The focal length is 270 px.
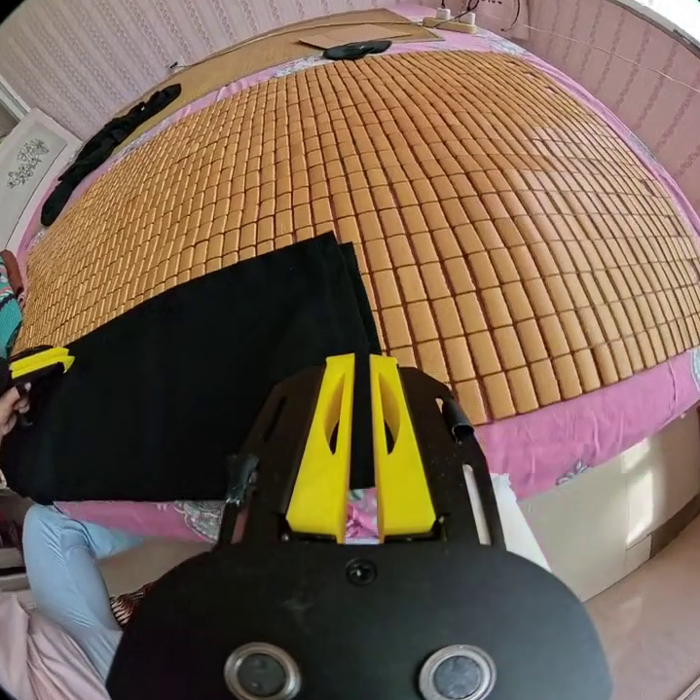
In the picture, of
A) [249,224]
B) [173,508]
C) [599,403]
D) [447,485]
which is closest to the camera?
[447,485]

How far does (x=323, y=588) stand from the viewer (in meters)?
0.040

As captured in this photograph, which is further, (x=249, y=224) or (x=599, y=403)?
(x=249, y=224)

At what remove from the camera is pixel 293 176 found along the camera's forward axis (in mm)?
313

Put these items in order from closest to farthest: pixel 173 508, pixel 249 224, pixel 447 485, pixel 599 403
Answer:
pixel 447 485
pixel 599 403
pixel 173 508
pixel 249 224

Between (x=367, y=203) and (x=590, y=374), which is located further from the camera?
(x=367, y=203)

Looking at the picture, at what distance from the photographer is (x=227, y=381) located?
24.4cm

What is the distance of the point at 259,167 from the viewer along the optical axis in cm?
33.6

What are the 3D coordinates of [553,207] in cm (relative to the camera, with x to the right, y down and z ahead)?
(22.9, -16.4, 23.3)

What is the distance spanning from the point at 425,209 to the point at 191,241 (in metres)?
0.294

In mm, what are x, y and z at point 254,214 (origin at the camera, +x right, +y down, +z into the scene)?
(-118, -166, 303)

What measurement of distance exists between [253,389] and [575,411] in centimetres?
28.6

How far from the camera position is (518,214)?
237mm

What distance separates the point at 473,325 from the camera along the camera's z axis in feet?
0.718

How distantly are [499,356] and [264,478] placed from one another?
8.17 inches

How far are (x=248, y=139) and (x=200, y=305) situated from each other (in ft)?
1.047

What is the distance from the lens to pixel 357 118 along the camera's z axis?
1.080 ft

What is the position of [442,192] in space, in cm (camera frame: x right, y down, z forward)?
(9.9, -17.3, 26.0)

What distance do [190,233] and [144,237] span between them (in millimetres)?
121

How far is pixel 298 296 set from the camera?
253 mm

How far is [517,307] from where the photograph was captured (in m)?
0.214

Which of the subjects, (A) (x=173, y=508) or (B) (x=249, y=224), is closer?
(A) (x=173, y=508)

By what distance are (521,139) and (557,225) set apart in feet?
0.568
